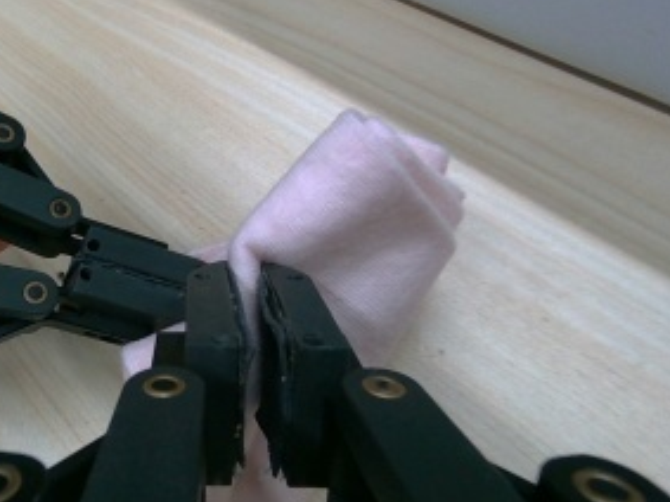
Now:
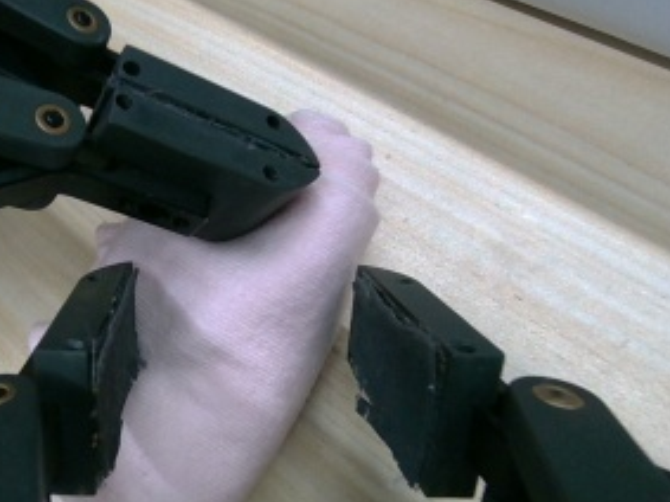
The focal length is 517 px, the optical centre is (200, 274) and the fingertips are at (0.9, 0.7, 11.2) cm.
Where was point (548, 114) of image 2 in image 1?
[579, 160]
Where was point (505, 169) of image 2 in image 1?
[538, 207]
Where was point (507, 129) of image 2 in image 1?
[542, 171]
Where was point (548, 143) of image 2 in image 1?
[578, 185]
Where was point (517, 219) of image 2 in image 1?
[547, 251]
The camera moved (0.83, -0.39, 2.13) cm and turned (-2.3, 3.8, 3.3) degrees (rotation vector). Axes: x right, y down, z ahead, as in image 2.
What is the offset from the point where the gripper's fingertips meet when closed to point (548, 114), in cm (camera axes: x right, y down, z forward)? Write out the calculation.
Match in image 1: (579, 160)
Lens distortion: small, but there's too little parallax to triangulate reliably
Depth ≈ 12.5 cm
Right of the camera = (x - centre x) × depth / focal length = (548 - 200) × 12.5 / 517 = 8.4 cm
Down from the camera = (y - centre y) × depth / focal length = (114 - 274) × 12.5 / 517 = -3.9 cm
From the fingertips = (right, down, depth) - fingertips = (8.4, -3.9, 12.5) - (0.9, 0.7, 11.2) = (7.5, -4.6, 1.3) cm
Between the fingers? no
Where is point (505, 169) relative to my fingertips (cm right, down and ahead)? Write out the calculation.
Match in image 1: (538, 207)
Lens distortion: small, but there's too little parallax to triangulate reliably
Depth ≈ 12.3 cm
Right of the camera = (x - centre x) × depth / focal length = (505 - 200) × 12.3 / 517 = 7.3 cm
Down from the camera = (y - centre y) × depth / focal length = (169 - 274) × 12.3 / 517 = -2.5 cm
From the fingertips = (right, down, depth) - fingertips = (7.3, -2.5, 12.3) - (0.9, 0.7, 11.2) = (6.4, -3.2, 1.1) cm
Between the fingers? no
